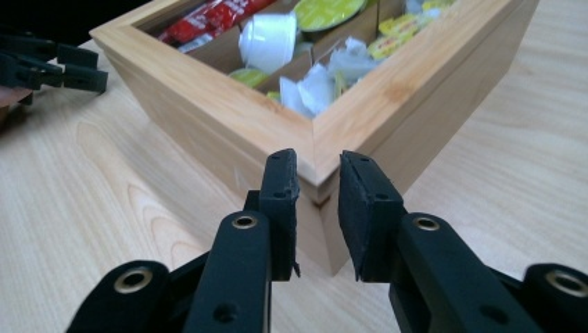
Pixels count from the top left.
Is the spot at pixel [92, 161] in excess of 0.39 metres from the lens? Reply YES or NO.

NO

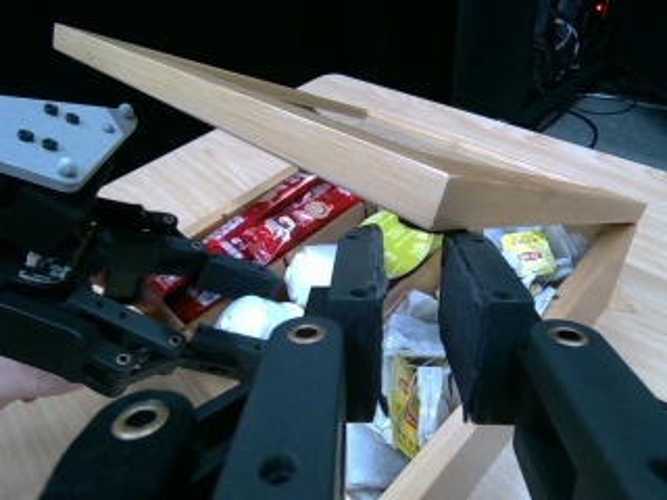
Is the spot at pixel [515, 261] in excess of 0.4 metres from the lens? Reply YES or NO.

NO

